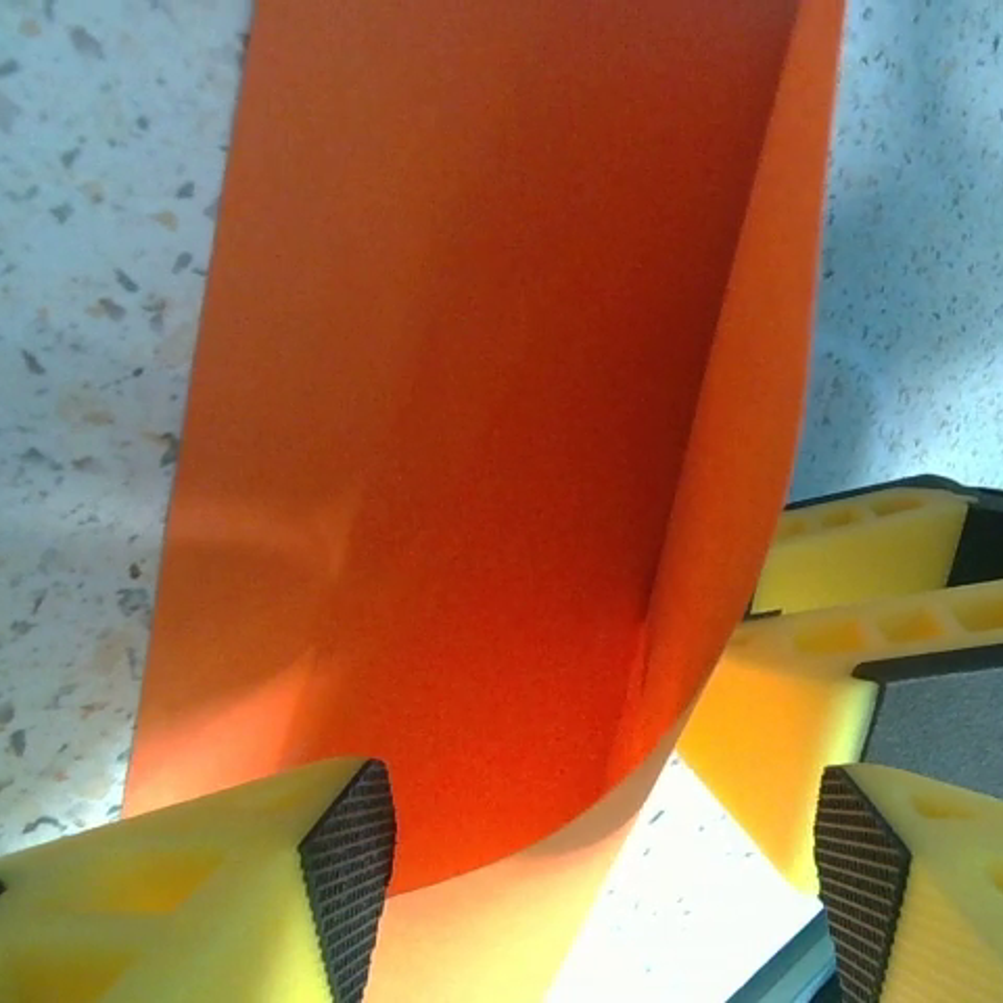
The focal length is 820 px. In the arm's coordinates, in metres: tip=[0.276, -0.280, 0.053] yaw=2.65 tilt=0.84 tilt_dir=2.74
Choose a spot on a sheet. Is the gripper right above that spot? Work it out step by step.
Sheet: at (490, 418)
Where the gripper would land: (391, 656)
Offset right in the picture: about 0.021 m
Offset up in the picture: about 0.031 m
Picture right, in the arm's axes = (cos(yaw), sin(yaw)) = (cos(2.65), sin(2.65)) = (-0.882, 0.472)
Picture up, in the arm's axes = (-sin(yaw), cos(yaw)) = (-0.472, -0.882)
Move = offset right * picture right + offset up * picture up = 0.021 * (-0.882, 0.472) + 0.031 * (-0.472, -0.882) = (-0.033, -0.017) m
New position = tip + move = (0.276, -0.280) + (-0.033, -0.017) = (0.243, -0.297) m
Length of the move = sqrt((-0.033)^2 + (-0.017)^2) = 0.037 m
Lined up (within 0.02 m)? 0.037 >= 0.02, so no
